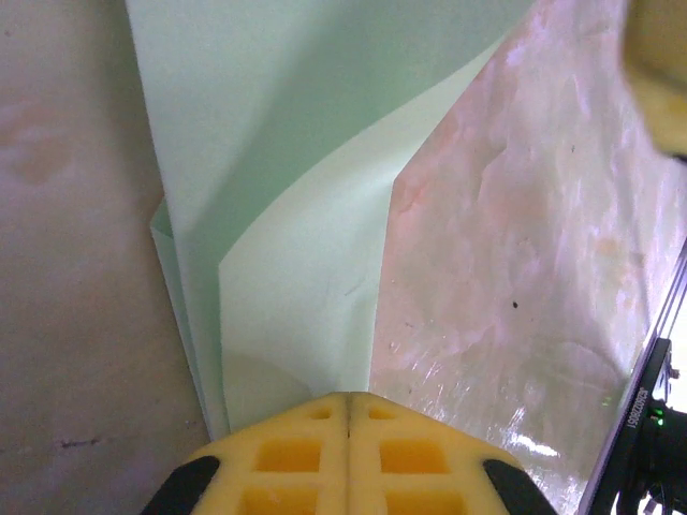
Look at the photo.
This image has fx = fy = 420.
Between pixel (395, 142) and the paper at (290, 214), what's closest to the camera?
It looks like the paper at (290, 214) is nearer.
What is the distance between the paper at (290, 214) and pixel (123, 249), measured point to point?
Just about 3.0 centimeters.
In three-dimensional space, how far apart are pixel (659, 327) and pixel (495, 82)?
Approximately 36.6 centimeters.
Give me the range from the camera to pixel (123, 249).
The depth is 6.3 centimeters.
